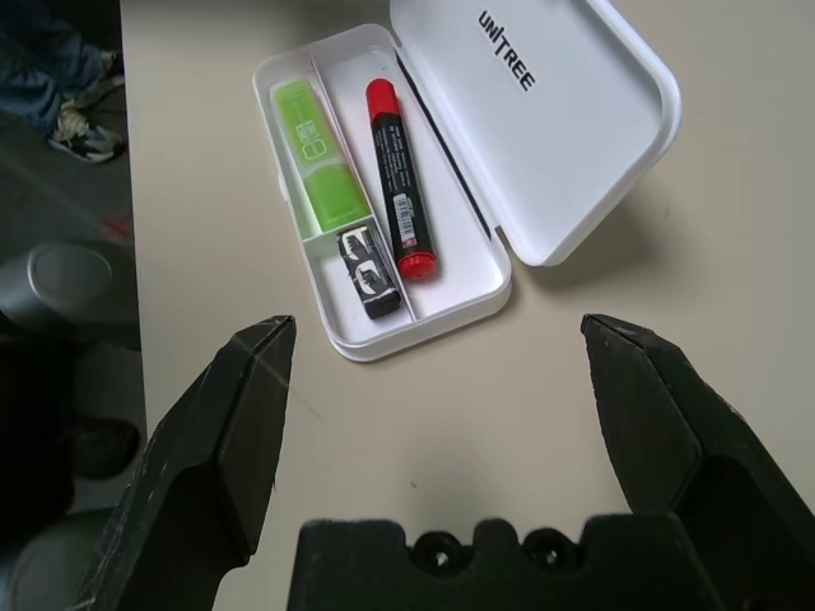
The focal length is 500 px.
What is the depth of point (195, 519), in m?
0.08
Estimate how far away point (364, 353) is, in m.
0.22
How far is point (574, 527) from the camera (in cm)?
18.4
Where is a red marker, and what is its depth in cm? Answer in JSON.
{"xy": [403, 191], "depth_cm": 23.9}
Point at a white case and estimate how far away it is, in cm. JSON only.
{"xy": [455, 295], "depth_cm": 22.6}
